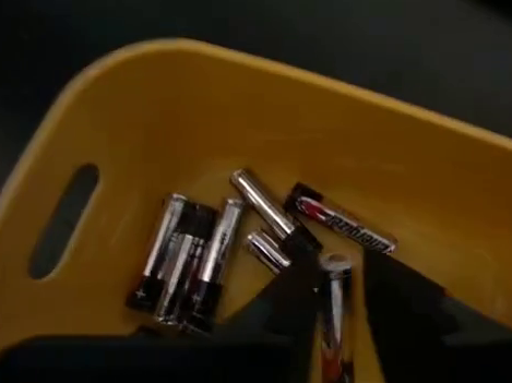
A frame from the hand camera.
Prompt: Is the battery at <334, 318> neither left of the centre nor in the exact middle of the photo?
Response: yes

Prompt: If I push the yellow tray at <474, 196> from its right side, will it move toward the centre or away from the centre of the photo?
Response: toward the centre

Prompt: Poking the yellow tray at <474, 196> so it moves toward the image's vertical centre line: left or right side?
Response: right

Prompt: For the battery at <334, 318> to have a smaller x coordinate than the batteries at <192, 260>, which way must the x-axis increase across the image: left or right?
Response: left

